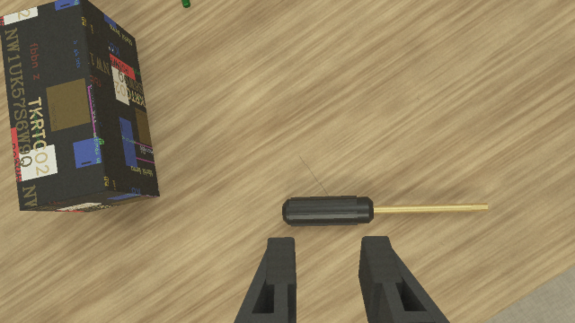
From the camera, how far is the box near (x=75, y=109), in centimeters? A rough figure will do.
Roughly 26 centimeters.

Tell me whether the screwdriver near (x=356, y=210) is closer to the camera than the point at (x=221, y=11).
yes

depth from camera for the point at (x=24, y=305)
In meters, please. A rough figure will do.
0.32 meters, roughly.

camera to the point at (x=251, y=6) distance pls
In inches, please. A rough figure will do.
The camera is 13 inches from the point at (x=251, y=6).

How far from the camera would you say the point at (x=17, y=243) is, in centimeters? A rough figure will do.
It's about 33 centimeters away.

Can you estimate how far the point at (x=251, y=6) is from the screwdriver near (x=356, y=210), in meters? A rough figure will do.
Looks like 0.16 meters.

